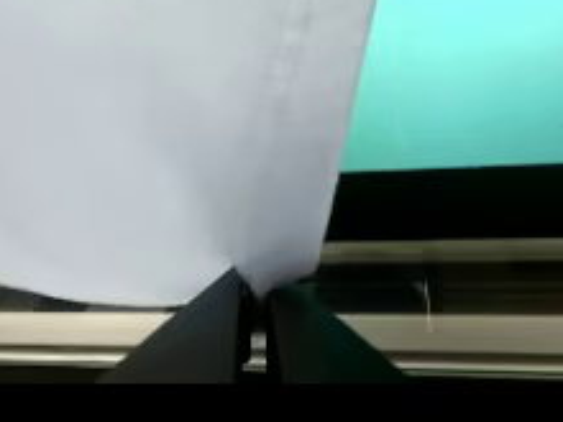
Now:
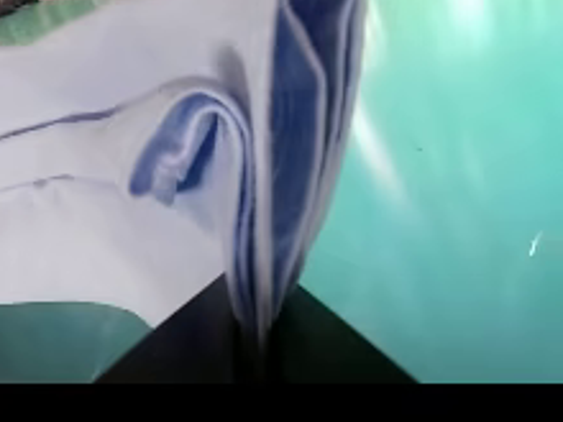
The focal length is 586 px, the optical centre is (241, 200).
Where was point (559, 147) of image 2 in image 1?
out of view
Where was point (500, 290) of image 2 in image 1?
out of view
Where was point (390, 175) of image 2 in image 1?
out of view
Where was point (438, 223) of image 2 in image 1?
out of view
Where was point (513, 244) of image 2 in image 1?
out of view
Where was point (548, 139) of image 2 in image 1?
out of view
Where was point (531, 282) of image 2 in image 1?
out of view
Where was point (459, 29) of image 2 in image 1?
out of view
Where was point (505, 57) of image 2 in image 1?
out of view
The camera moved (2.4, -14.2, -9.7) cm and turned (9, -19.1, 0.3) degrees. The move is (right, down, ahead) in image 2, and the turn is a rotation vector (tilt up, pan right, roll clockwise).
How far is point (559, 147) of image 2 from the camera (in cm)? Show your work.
Same point in image 1: out of view, so can't triangulate
Depth ≈ 26.1 cm
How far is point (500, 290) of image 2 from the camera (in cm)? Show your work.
Same point in image 1: out of view, so can't triangulate
Depth ≈ 29.9 cm
